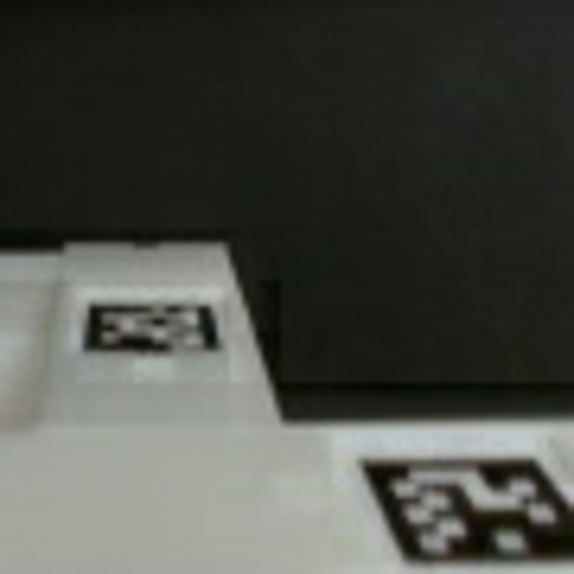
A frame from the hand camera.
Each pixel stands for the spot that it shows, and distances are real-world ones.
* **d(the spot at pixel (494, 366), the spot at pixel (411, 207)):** 2.4 centimeters
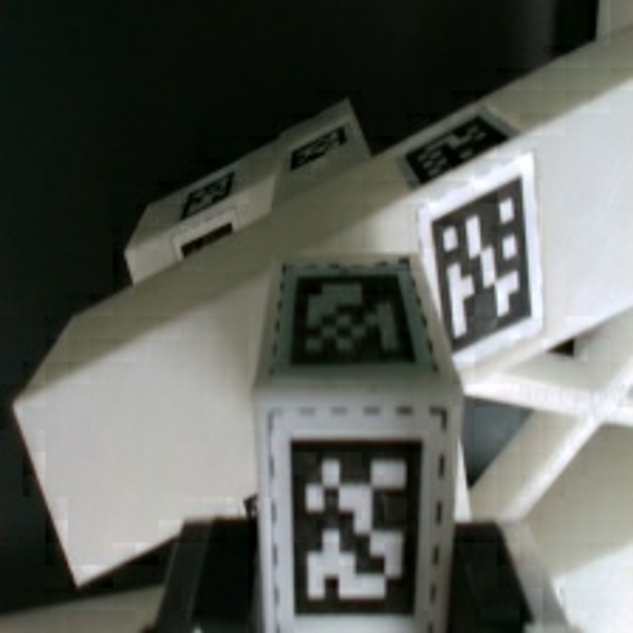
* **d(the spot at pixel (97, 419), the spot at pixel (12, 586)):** 17.8 centimeters
